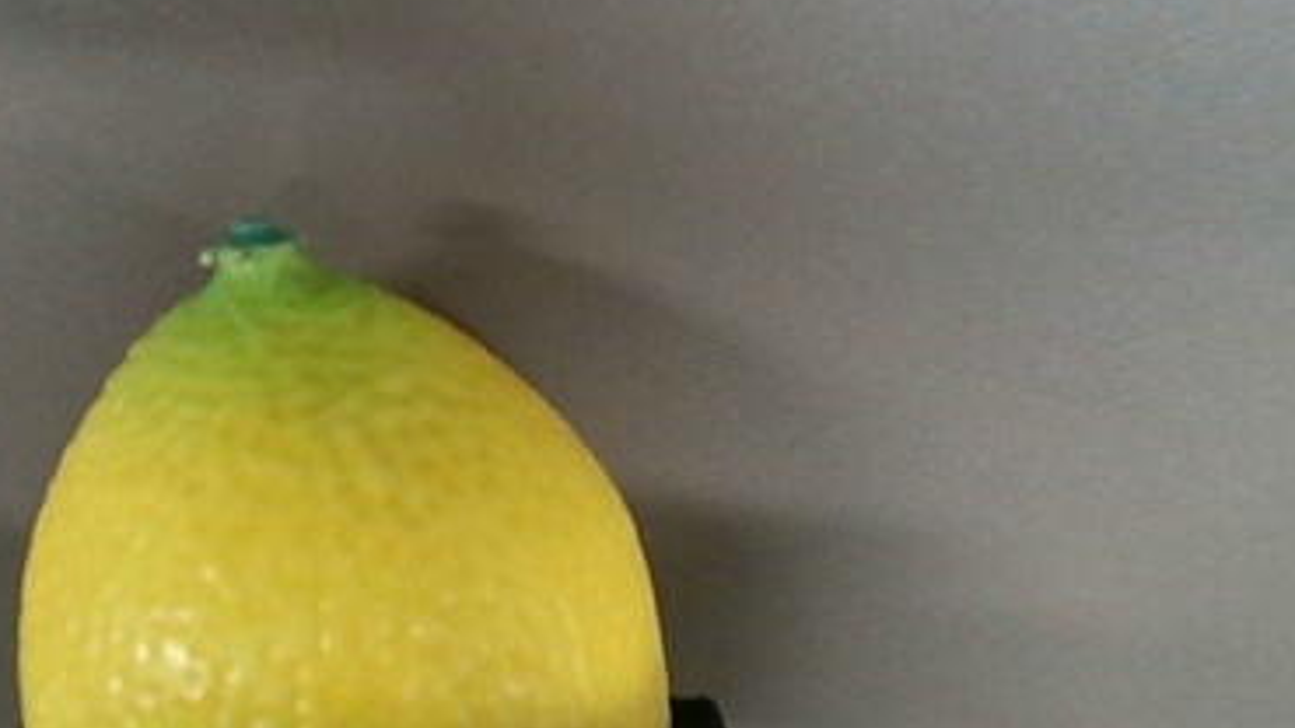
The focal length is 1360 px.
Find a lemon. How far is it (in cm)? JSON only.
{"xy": [344, 680], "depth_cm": 10.5}
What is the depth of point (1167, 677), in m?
0.158
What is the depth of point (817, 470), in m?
0.153
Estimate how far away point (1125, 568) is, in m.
0.153
